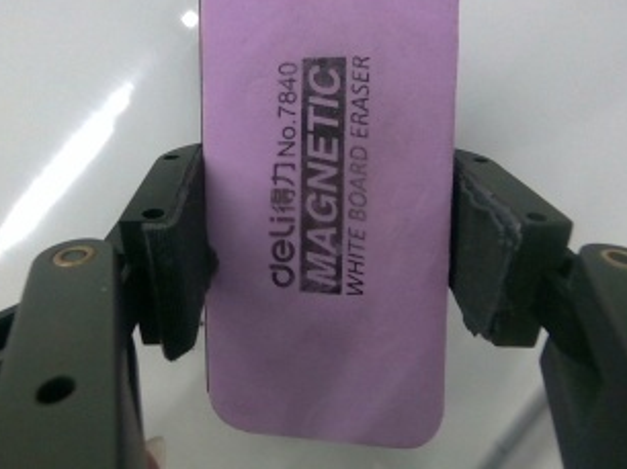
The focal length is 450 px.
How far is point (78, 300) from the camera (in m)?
0.07
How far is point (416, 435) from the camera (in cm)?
10.3
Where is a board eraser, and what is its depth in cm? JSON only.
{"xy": [330, 48], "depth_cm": 9.3}
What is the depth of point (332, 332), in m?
0.10
